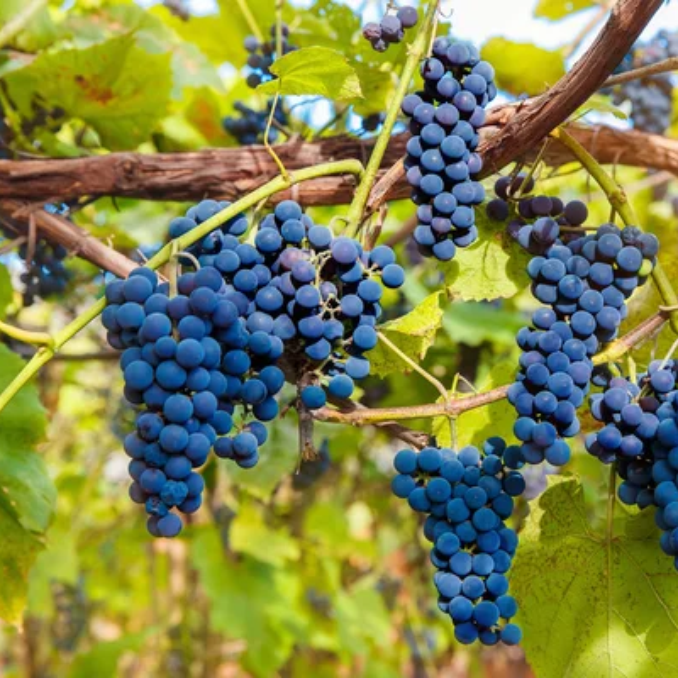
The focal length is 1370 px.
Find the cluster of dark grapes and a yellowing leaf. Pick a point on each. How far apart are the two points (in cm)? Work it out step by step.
Cluster of dark grapes: at (234, 343), depth ≈ 63.9 cm
Yellowing leaf: at (100, 88), depth ≈ 101.0 cm
Difference across the image ≈ 24.8 cm
Depth difference = 101.0 − 63.9 = 37.1 cm
Straight-line distance = √(difference across the image² + depth difference²) = √(24.8² + 37.1²) = 44.6 cm
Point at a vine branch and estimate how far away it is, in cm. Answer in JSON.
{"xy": [502, 392], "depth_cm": 73.3}
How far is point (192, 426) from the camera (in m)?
0.630
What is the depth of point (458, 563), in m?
0.684
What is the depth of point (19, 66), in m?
1.010
